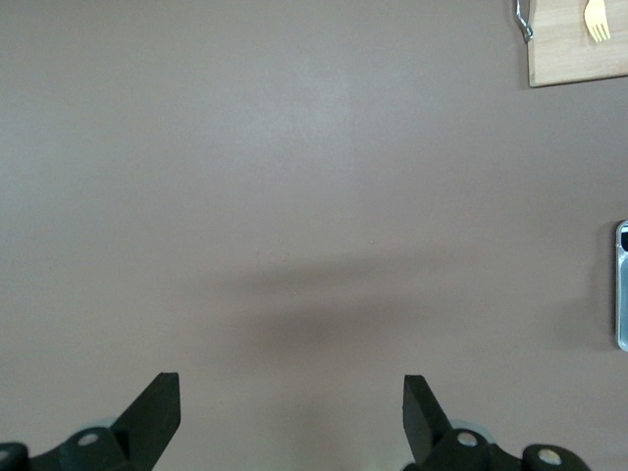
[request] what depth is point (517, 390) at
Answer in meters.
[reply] 0.598 meters
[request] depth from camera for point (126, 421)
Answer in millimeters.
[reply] 114 millimeters
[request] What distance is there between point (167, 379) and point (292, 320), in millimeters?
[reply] 448 millimeters
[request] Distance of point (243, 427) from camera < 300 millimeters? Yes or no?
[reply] No
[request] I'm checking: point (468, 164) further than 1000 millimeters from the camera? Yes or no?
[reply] No
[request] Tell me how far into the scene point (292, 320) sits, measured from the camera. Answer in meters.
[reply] 0.586 meters
